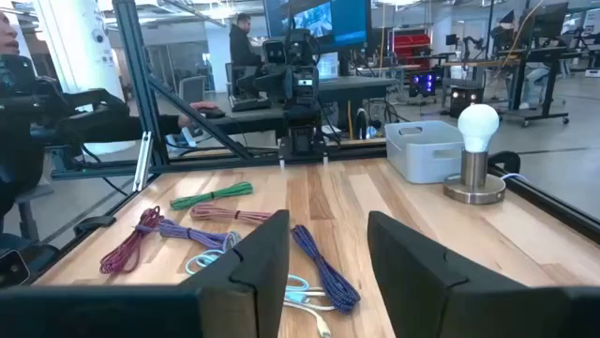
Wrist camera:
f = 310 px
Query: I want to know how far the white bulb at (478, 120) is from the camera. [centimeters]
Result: Roughly 48.5 centimeters.
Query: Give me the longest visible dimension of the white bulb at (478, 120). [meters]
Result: around 0.078 meters
